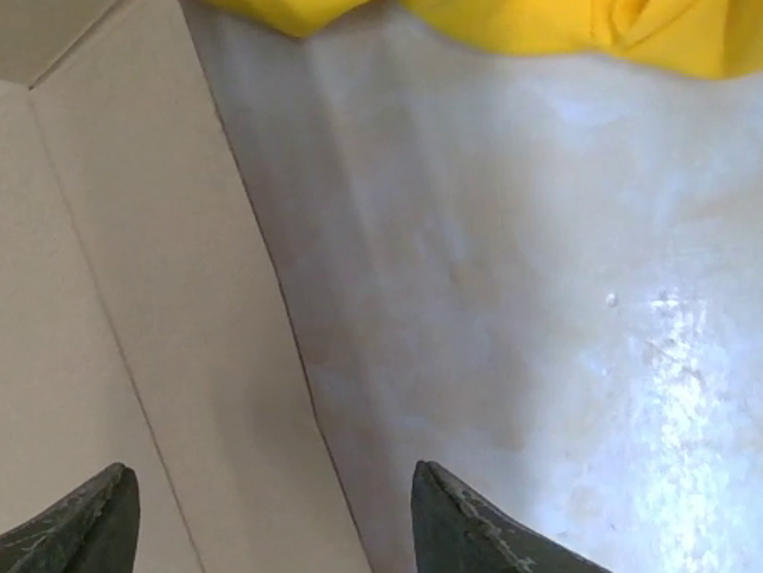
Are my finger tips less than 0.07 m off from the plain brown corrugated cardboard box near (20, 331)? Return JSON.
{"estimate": false}
